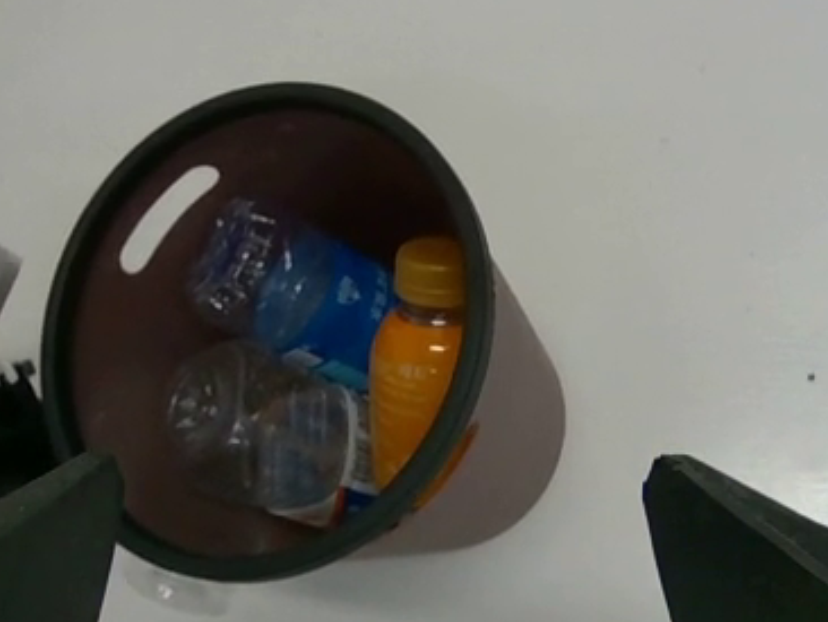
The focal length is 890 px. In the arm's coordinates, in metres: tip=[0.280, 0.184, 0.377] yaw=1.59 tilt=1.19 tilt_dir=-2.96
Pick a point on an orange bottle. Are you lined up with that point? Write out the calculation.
Orange bottle: pixel (417, 340)
Where the gripper would land, going straight down: (644, 575)
Offset right in the picture ≈ -0.067 m
Offset up in the picture ≈ 0.092 m
Picture right, in the arm's axes = (cos(yaw), sin(yaw)) = (cos(1.59), sin(1.59)) = (-0.019, 1.000)
Picture up, in the arm's axes = (-sin(yaw), cos(yaw)) = (-1.000, -0.019)
Move = offset right × picture right + offset up × picture up = -0.067 × (-0.019, 1.000) + 0.092 × (-1.000, -0.019) = (-0.091, -0.069) m
Target = tip + move = (0.280, 0.184) + (-0.091, -0.069) = (0.189, 0.115) m
Distance to move = √((-0.091)² + (-0.069)²) = 0.114 m
Lined up (within 0.02 m)? 0.114 ≥ 0.02, so no
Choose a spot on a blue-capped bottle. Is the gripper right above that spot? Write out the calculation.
Blue-capped bottle: pixel (277, 283)
Where the gripper would land, going straight down: (644, 575)
Offset right in the picture ≈ -0.130 m
Offset up in the picture ≈ 0.123 m
Picture right, in the arm's axes = (cos(yaw), sin(yaw)) = (cos(1.59), sin(1.59)) = (-0.019, 1.000)
Picture up, in the arm's axes = (-sin(yaw), cos(yaw)) = (-1.000, -0.019)
Move = offset right × picture right + offset up × picture up = -0.130 × (-0.019, 1.000) + 0.123 × (-1.000, -0.019) = (-0.121, -0.132) m
Target = tip + move = (0.280, 0.184) + (-0.121, -0.132) = (0.159, 0.052) m
Distance to move = √((-0.121)² + (-0.132)²) = 0.179 m
Lined up (within 0.02 m)? 0.179 ≥ 0.02, so no
